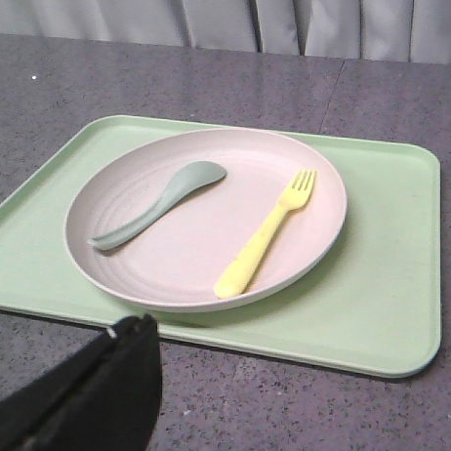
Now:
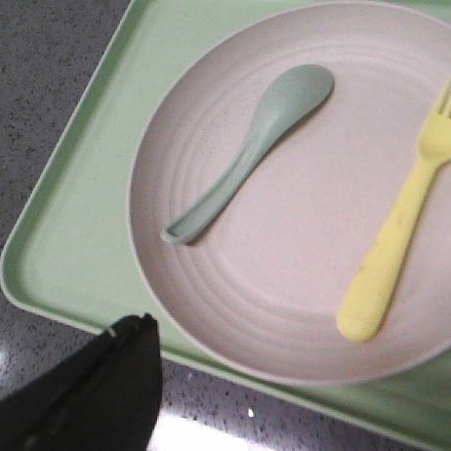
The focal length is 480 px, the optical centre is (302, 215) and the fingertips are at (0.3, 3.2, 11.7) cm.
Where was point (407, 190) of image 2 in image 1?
[268, 220]
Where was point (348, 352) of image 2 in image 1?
[220, 299]
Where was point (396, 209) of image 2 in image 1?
[261, 228]
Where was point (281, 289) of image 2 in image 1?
[175, 278]
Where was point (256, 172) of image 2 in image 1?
[165, 216]
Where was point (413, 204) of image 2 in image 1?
[272, 226]
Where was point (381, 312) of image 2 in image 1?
[245, 280]
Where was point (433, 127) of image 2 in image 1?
[288, 193]
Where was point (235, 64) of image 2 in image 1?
[157, 159]
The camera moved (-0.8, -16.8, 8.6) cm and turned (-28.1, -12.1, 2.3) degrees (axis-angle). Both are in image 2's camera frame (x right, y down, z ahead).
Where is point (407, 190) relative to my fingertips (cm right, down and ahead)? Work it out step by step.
Match in image 1: (268, 220)
Lens distortion: small
With the camera's turn undone = (268, 220) rotated by (28.1, 12.1, -2.3) degrees = (369, -37)
Parallax in y = -37 - 190 = -227 px
Pixels from centre = -37 - 215 = -252 px
Depth = (focal length * move down - pixels from centre * move ahead) / parallax = (480 * (-16.8) - (-252) * 8.6) / (-227) = (-8064 - (-2167.2)) / (-227) = -5896.8 / (-227) = 26.0 cm
Right of the camera = (x - centre x) * depth / focal length = (407 - 302) * 26.0 / 480 = 5.7 cm
Down from the camera = (y - centre y) * depth / focal length = (190 - 215) * 26.0 / 480 = -1.4 cm
From the fingertips = (right, down, depth) - fingertips = (5.7, -1.4, 26.0) - (0.3, 3.2, 11.7) = (5.4, -4.6, 14.3) cm
Between the fingers? no
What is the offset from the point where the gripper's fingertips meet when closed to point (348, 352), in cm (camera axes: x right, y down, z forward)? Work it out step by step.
Match in image 1: (220, 299)
Lens distortion: small
With the camera's turn undone = (220, 299) rotated by (28.1, 12.1, -2.3) degrees = (322, 58)
Parallax in y = 58 - 352 = -294 px
Pixels from centre = 58 - 215 = -157 px
Depth = (focal length * move down - pixels from centre * move ahead) / parallax = (480 * (-16.8) - (-157) * 8.6) / (-294) = (-8064 - (-1350.2)) / (-294) = -6713.8 / (-294) = 22.8 cm
Right of the camera = (x - centre x) * depth / focal length = (348 - 302) * 22.8 / 480 = 2.2 cm
Down from the camera = (y - centre y) * depth / focal length = (352 - 215) * 22.8 / 480 = 6.5 cm
From the fingertips = (right, down, depth) - fingertips = (2.2, 6.5, 22.8) - (0.3, 3.2, 11.7) = (1.9, 3.3, 11.1) cm
Between the fingers? no
